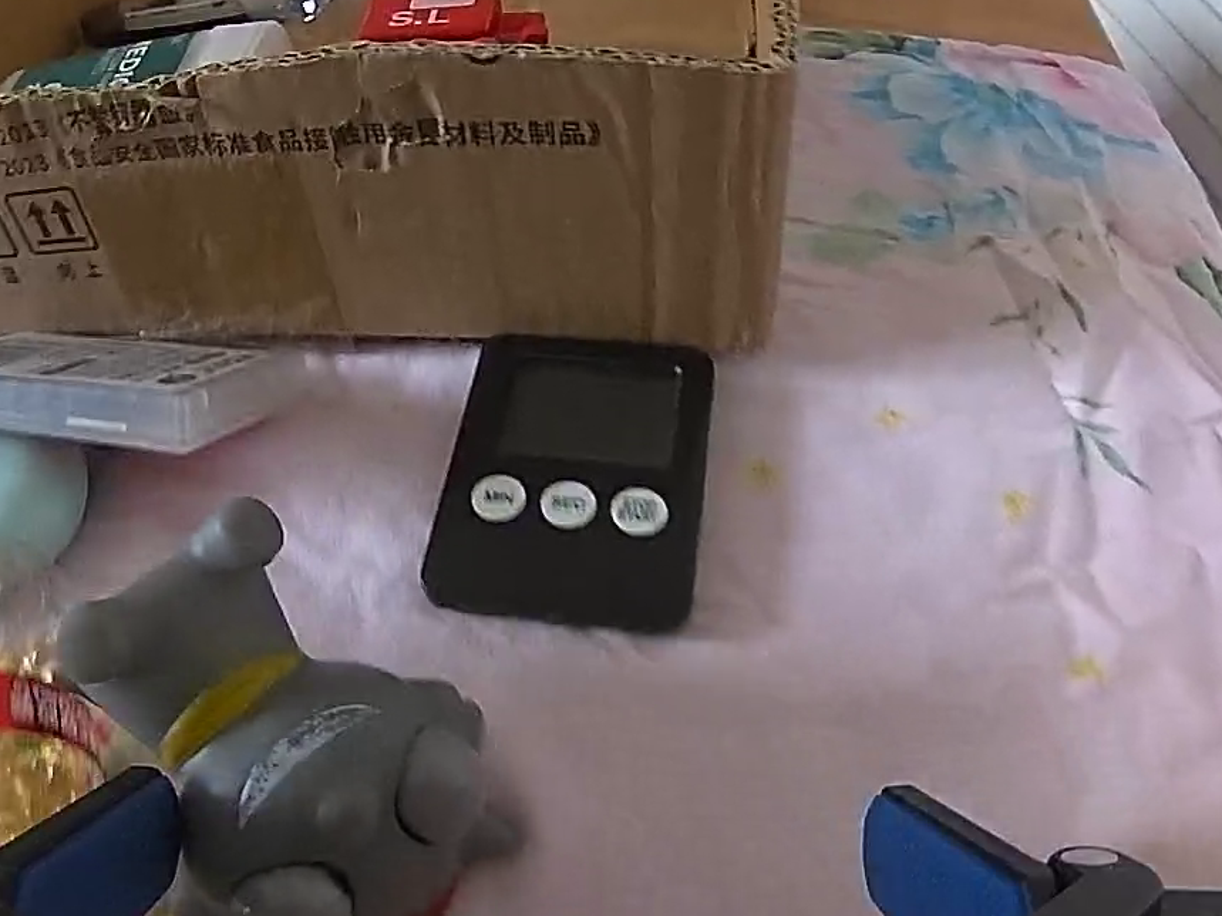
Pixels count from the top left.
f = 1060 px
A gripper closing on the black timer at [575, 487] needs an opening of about five centimetres.
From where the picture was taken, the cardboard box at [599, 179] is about twenty centimetres away.
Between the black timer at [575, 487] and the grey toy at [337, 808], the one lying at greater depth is the black timer.
